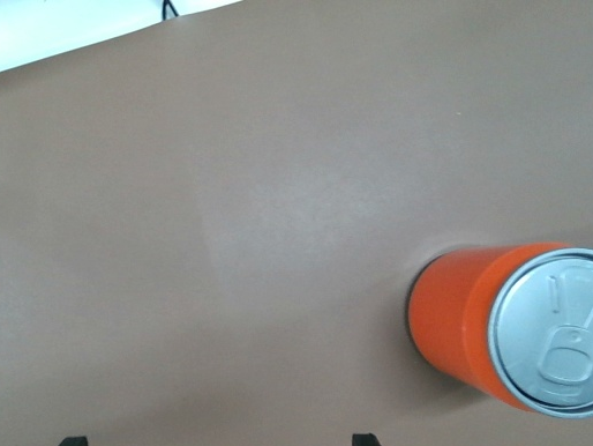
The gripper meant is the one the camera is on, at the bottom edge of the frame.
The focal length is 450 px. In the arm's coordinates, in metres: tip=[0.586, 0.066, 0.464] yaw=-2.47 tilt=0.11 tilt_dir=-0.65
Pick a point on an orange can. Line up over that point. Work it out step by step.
Orange can: pixel (513, 320)
Spot straight below the gripper: (249, 316)
Offset right in the picture ≈ 0.266 m
Offset up in the picture ≈ 0.012 m
Picture right, in the arm's axes = (cos(yaw), sin(yaw)) = (cos(-2.47), sin(-2.47)) = (-0.783, -0.622)
Picture up, in the arm's axes = (-sin(yaw), cos(yaw)) = (0.622, -0.783)
Move = offset right × picture right + offset up × picture up = 0.266 × (-0.783, -0.622) + 0.012 × (0.622, -0.783) = (-0.201, -0.175) m
Target = tip + move = (0.586, 0.066) + (-0.201, -0.175) = (0.385, -0.109) m
Distance to move = √((-0.201)² + (-0.175)²) = 0.267 m
Lined up before the move (within 0.02 m)? 0.267 ≥ 0.02, so no
